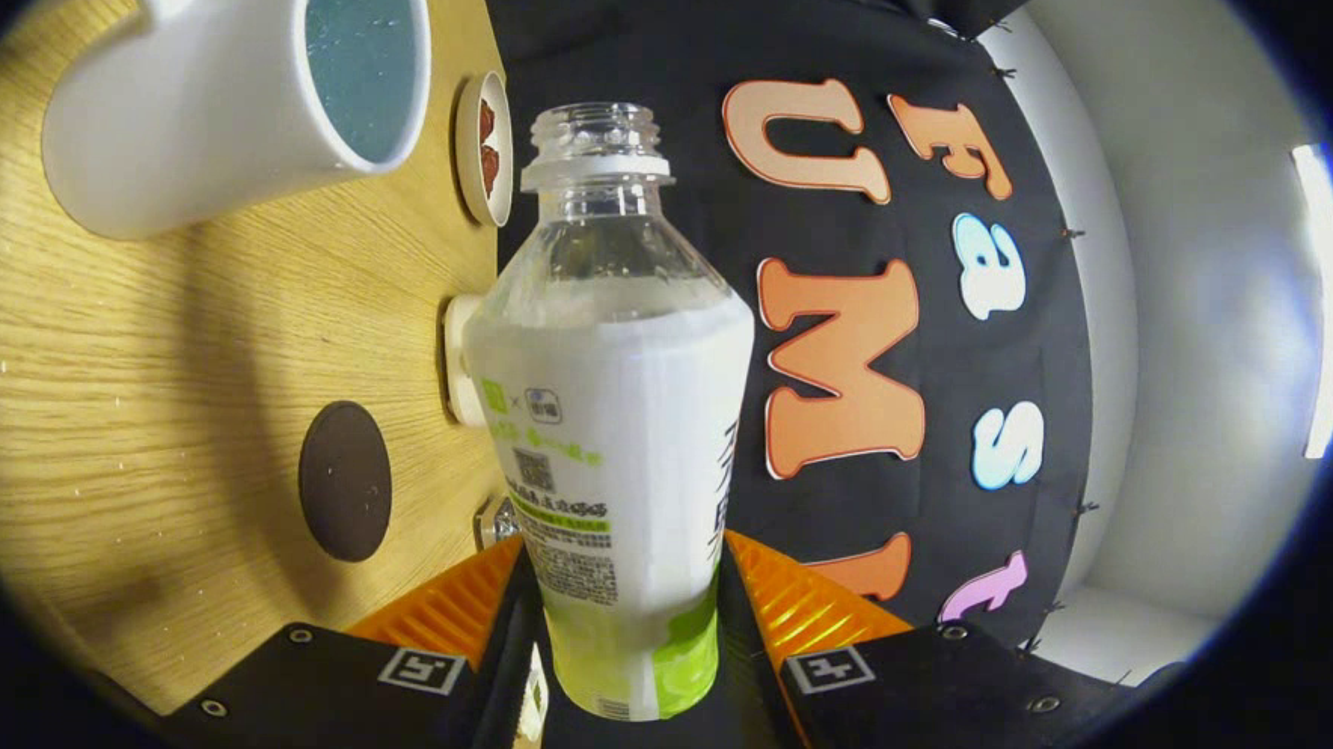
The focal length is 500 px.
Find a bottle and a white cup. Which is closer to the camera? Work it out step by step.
Bottle: pixel (608, 332), depth ≈ 7.9 cm
White cup: pixel (246, 98), depth ≈ 4.6 cm
Depths: 4.6 < 7.9
Closer to the camera: white cup
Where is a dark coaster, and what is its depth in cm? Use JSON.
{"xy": [347, 460], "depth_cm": 20.1}
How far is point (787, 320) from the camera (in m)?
0.671
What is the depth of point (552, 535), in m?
0.096
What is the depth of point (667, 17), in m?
0.789
